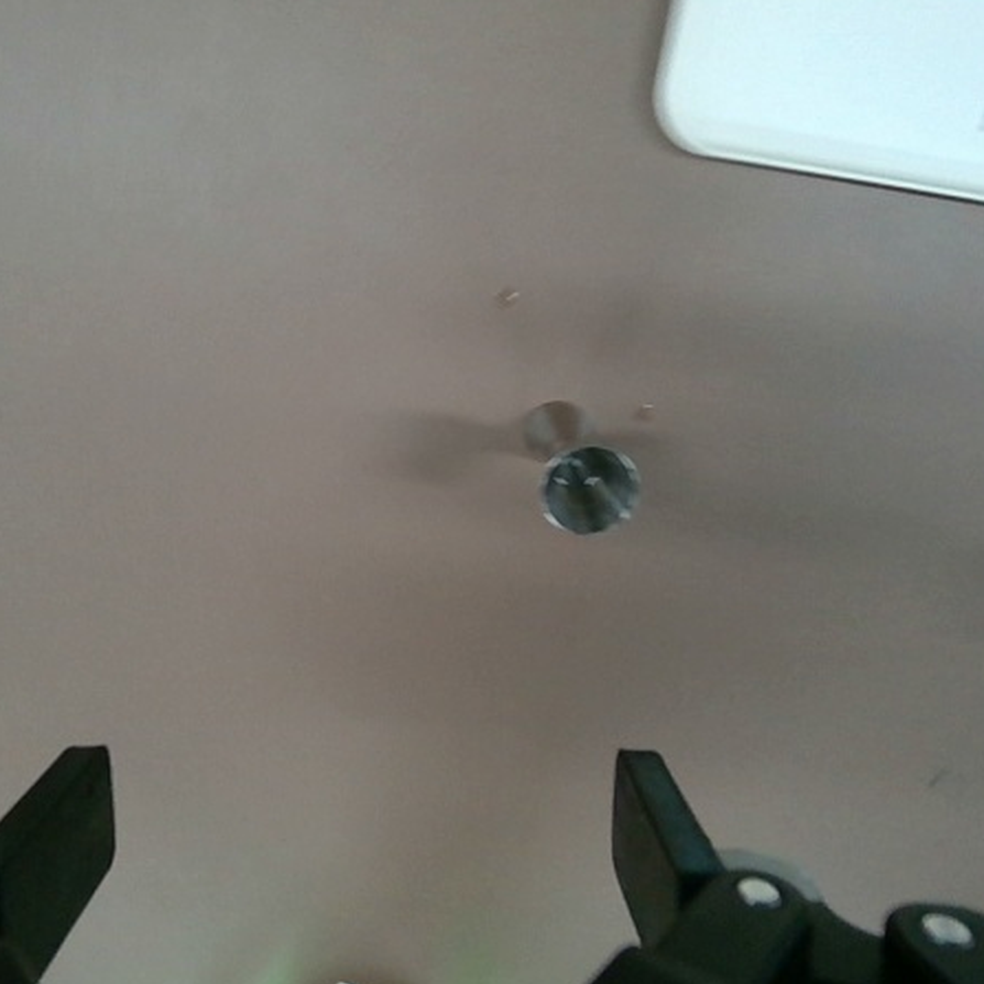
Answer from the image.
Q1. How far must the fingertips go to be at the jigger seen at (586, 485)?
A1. About 291 mm straight-line.

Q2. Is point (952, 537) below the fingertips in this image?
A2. No.

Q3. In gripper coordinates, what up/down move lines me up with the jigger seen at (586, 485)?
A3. It's 35 mm up in the gripper's frame.

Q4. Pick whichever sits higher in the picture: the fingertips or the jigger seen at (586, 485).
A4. The jigger seen at (586, 485) is higher in the picture.

